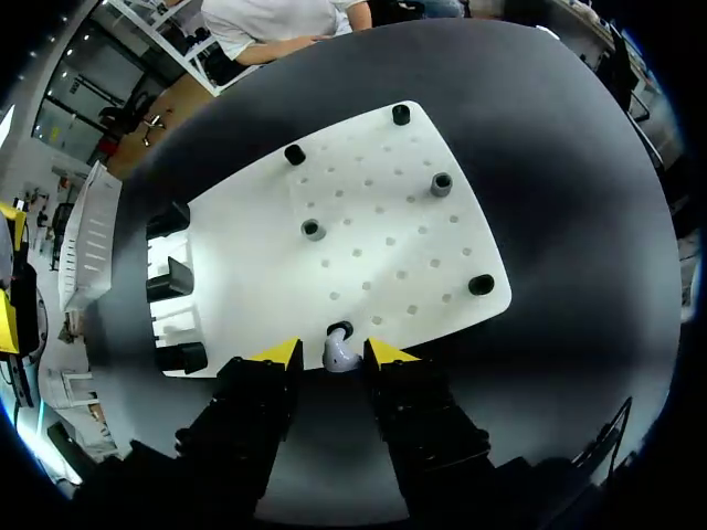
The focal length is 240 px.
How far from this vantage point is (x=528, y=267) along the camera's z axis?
4.31 inches

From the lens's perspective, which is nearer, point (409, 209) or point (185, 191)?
point (409, 209)

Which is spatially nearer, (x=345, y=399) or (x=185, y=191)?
(x=345, y=399)

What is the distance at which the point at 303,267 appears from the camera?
141 mm

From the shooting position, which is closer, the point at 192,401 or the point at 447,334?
the point at 447,334

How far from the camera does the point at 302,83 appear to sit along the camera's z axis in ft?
0.616

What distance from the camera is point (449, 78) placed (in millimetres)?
146

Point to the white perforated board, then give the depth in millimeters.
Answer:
(377, 210), 135 millimeters

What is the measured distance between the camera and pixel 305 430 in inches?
5.04

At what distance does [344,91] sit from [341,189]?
108mm

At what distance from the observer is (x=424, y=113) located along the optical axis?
0.457ft

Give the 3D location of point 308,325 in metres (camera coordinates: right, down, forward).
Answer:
(-0.019, 0.040, 0.134)

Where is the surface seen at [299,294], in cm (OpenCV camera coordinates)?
(-2.5, 2.2, 13.9)

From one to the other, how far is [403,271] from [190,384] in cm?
21.1

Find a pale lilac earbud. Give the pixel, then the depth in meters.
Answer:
(339, 349), 0.093 meters

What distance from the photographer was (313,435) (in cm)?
12.6

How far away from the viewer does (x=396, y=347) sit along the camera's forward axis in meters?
0.120

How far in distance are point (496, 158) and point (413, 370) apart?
146 mm

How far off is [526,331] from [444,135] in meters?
0.142
